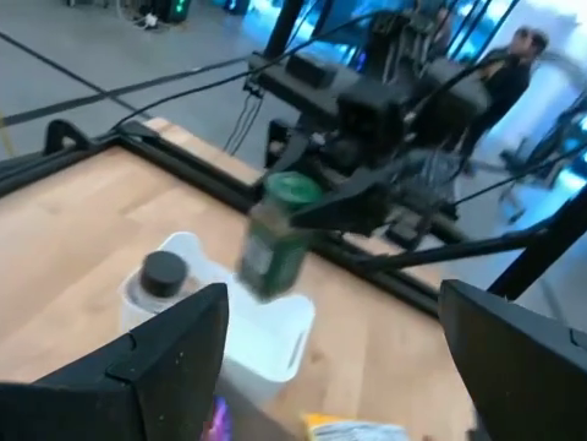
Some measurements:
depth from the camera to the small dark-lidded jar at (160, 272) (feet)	1.2
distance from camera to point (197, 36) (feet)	15.6
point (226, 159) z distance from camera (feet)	2.8
